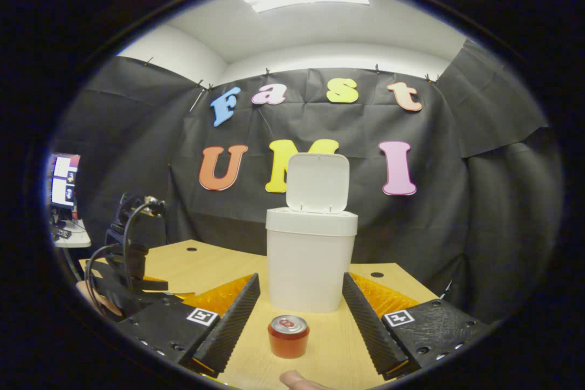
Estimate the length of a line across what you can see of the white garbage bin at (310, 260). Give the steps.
True size: about 18.9 cm
Edge pixels: (267, 232), (356, 232)
Size in the image = 356 - 267 = 89 px
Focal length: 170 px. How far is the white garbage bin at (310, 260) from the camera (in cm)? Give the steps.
Depth = focal length * true size / size in the image = 170 * 18.9 / 89 = 36.1 cm
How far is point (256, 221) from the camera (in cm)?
82.8
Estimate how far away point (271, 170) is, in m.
0.85
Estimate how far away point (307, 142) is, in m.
0.83
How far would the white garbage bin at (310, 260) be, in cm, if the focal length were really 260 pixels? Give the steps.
Depth = focal length * true size / size in the image = 260 * 18.9 / 89 = 55.2 cm
